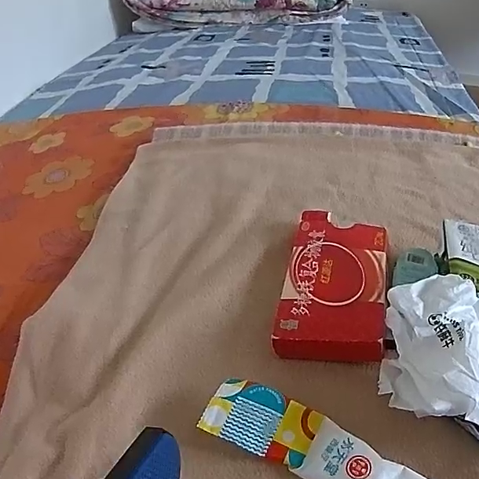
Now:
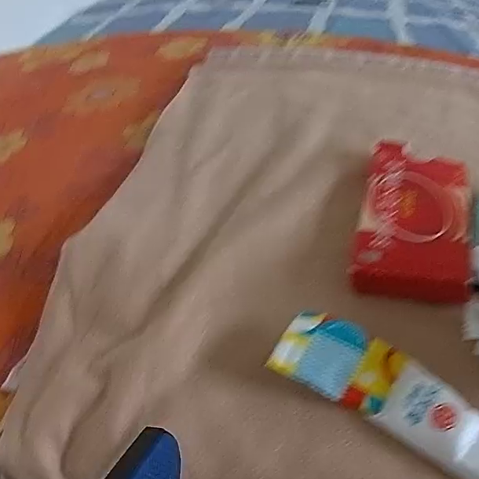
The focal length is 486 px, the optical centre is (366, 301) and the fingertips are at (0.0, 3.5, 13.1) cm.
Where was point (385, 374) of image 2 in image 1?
[303, 432]
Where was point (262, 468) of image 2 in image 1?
out of view
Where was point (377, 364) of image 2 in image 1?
[296, 423]
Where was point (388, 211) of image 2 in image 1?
[308, 280]
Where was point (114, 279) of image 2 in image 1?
[67, 355]
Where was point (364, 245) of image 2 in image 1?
[286, 313]
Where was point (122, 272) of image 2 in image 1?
[74, 349]
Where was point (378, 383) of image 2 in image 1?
[298, 440]
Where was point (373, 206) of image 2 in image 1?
[295, 275]
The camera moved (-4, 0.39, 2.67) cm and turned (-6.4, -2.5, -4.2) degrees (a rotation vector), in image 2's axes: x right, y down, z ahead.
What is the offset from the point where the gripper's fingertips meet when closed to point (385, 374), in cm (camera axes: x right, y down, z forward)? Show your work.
Match in image 1: (303, 432)
Lens distortion: small
Corrected for the turn = (303, 432) rotated by (6.4, 2.5, 4.2) degrees = (318, 371)
Parallax in x = 318 - 385 = -67 px
Pixels from centre = 318 - 366 = -48 px
Depth = (focal length · move right - pixels from centre · move ahead) / parallax = (486 · (-4) - (-48) · 2.67) / (-67) = (-1944 - (-128.16)) / (-67) = -1815.84 / (-67) = 27.1 cm
Right of the camera = (x - centre x) · depth / focal length = (385 - 366) · 27.1 / 486 = 1.1 cm
Down from the camera = (y - centre y) · depth / focal length = (374 - 301) · 27.1 / 486 = 4.1 cm
Offset = (right, down, depth) - fingertips = (1.1, 4.1, 27.1) - (0.0, 3.5, 13.1) = (1.1, 0.6, 14.0) cm
Between the fingers? no
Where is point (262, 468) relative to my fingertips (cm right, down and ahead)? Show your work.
Match in image 1: out of view, so can't triangulate
Estimated depth ≈ 24.0 cm
Right of the camera ≈ -5.5 cm
Down from the camera ≈ 8.8 cm
Offset = (right, down, depth) - fingertips = (-5.5, 8.8, 24.0) - (0.0, 3.5, 13.1) = (-5.5, 5.3, 10.9) cm
Between the fingers? no
